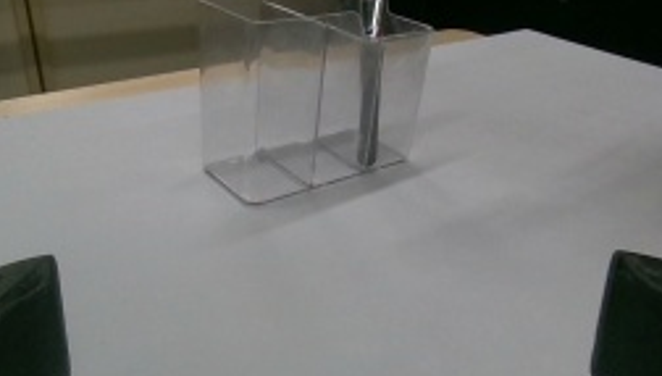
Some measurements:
Prompt: Would the organizer at [313, 88] be more than 20 inches from the camera in this shot?
Response: No.

Prompt: What's farther from the viewpoint: the spot at [40, 340] or the spot at [22, 3]?
Response: The spot at [22, 3].

Prompt: Less than 7 inches from the camera: is that where the spot at [221, 227] is?
Response: No.

Prompt: depth from camera for the spot at [169, 11]
Round it.
Response: 61 inches.

Prompt: What distance separates the spot at [137, 19] from the camera? Round it.
Response: 59 inches.

Prompt: How far from the camera would you say the spot at [187, 230] is? Round it.
Response: 11 inches.

